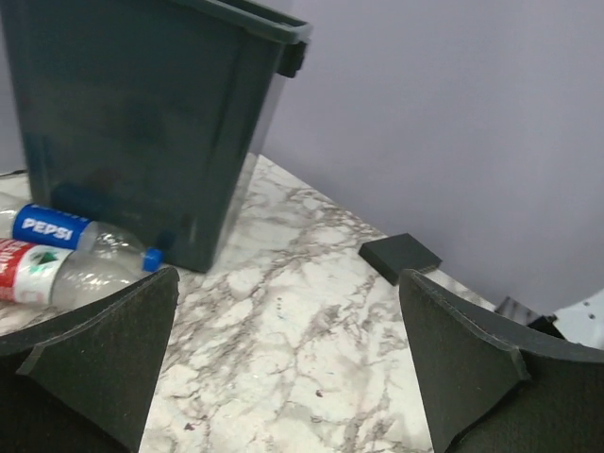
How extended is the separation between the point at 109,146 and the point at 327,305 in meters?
0.369

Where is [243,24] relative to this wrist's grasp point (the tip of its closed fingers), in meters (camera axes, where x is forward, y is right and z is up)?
(0.188, -0.050, 0.209)

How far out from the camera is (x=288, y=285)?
582mm

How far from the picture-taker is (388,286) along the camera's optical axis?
26.40 inches

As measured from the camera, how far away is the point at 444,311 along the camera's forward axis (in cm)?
10.2

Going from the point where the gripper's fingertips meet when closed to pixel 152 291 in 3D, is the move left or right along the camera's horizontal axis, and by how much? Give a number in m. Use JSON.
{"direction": "left", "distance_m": 0.044}

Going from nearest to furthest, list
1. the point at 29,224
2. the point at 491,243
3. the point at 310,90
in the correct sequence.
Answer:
the point at 29,224
the point at 491,243
the point at 310,90

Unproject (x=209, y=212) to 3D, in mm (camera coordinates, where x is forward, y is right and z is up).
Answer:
(468, -120, 23)

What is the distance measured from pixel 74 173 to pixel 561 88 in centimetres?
75.2

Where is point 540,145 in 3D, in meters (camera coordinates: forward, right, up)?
(0.653, 0.420, 0.152)

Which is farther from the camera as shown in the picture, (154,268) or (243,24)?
(154,268)

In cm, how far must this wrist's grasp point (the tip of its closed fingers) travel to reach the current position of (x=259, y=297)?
40.2

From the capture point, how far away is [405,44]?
73.8 cm

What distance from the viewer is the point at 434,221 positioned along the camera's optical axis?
798mm

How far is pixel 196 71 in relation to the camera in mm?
368

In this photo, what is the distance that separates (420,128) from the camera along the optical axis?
76.4 centimetres

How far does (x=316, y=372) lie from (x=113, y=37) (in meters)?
0.432

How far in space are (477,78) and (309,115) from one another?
1.262ft

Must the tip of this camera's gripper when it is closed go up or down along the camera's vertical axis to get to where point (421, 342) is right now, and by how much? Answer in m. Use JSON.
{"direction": "down", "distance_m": 0.018}

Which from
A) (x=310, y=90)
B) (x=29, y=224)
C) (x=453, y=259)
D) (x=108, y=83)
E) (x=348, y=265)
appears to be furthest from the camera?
(x=310, y=90)

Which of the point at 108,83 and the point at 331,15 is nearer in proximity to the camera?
the point at 108,83

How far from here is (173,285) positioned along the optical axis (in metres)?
0.144

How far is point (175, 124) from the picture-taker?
0.403m

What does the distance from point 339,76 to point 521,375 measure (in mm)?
858

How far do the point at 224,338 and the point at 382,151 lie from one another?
1.808 feet

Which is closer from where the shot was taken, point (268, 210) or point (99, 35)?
point (99, 35)

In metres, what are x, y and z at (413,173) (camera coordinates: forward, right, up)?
(0.797, 0.234, 0.125)
